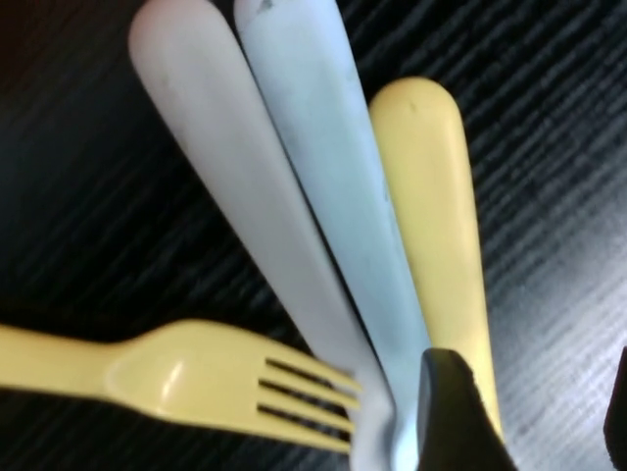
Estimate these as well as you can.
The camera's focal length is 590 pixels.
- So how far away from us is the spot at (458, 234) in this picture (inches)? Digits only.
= 5.3
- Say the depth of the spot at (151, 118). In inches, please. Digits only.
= 5.4
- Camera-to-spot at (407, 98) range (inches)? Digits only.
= 5.1
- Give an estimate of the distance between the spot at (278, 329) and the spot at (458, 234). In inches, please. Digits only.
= 1.9
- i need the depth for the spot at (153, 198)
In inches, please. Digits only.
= 5.5
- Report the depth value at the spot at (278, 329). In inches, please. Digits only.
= 5.7
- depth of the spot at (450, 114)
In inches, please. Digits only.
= 5.2
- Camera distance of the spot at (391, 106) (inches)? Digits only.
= 5.1
